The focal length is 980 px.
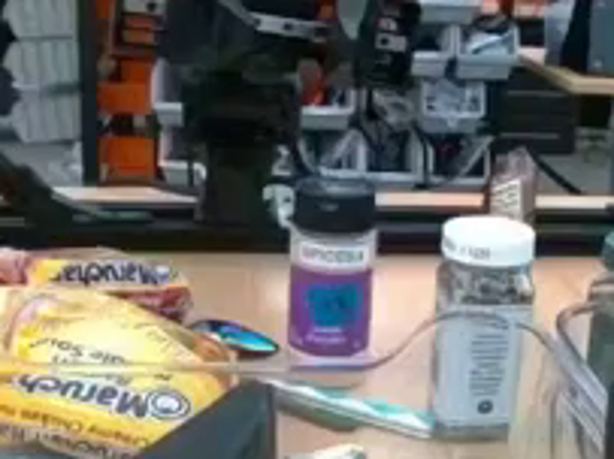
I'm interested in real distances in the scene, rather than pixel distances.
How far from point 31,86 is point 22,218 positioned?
7.434 ft

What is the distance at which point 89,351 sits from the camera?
0.46 meters

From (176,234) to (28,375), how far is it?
32.4cm

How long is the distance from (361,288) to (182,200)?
0.33 m

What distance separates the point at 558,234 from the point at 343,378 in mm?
307

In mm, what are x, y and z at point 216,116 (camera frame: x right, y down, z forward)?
(-66, -83, 724)

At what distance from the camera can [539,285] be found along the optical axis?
2.350 ft

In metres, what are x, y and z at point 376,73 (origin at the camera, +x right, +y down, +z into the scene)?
(0.044, -0.098, 0.623)

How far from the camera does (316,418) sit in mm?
509

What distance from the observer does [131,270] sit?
60.1 centimetres

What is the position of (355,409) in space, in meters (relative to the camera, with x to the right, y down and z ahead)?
(0.025, 0.094, 0.508)

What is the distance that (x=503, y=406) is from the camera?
0.48 m

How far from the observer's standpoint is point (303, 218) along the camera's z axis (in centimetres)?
52.4

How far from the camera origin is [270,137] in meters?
0.75

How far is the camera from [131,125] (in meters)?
2.82

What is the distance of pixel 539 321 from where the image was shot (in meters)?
0.65
